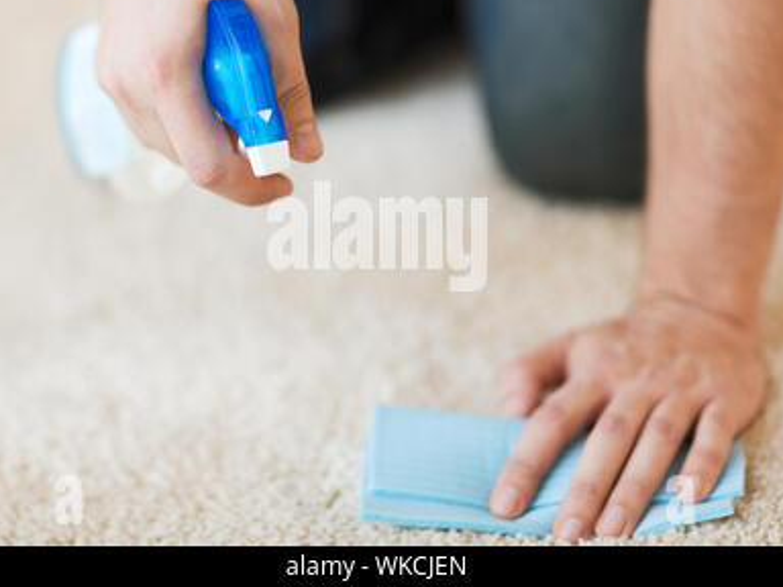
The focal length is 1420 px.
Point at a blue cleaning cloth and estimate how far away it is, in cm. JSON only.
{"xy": [472, 463], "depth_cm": 77.5}
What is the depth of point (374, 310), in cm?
93.4
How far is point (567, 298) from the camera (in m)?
0.939
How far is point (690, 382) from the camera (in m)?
0.786
